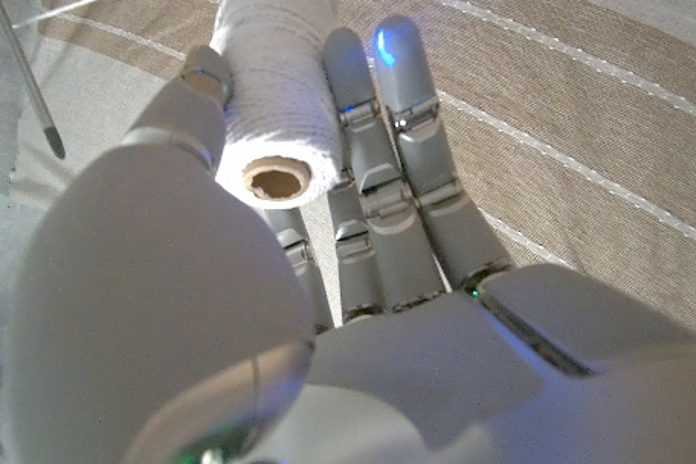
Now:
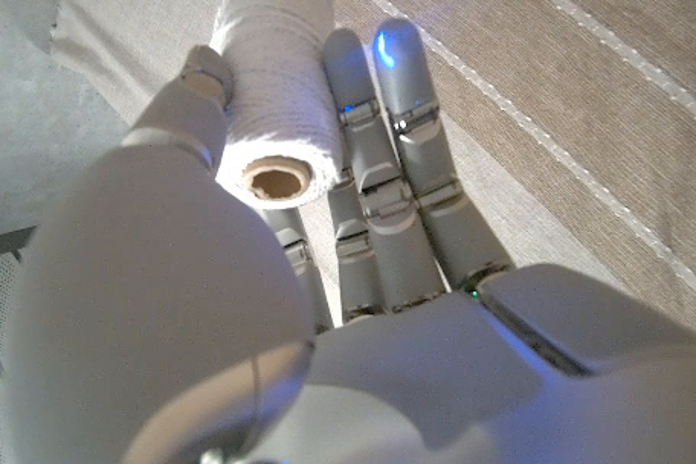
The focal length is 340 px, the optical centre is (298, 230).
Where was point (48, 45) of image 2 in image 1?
[6, 187]
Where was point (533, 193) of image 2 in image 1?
hidden
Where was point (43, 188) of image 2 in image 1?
[0, 328]
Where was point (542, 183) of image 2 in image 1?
hidden
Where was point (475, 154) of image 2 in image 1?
hidden
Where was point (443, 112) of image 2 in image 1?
hidden
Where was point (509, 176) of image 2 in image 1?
hidden
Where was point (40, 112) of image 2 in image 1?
out of view
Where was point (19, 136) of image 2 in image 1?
out of view
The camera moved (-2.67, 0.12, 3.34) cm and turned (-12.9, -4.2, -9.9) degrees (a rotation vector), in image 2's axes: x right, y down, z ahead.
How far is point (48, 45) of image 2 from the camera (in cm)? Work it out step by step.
In image 1: (6, 187)
Lens distortion: small, but non-square pixels can throw off triangulation
Depth ≈ 97.2 cm
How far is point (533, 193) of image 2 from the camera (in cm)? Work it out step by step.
In image 1: hidden, so can't triangulate
Depth ≈ 45.3 cm
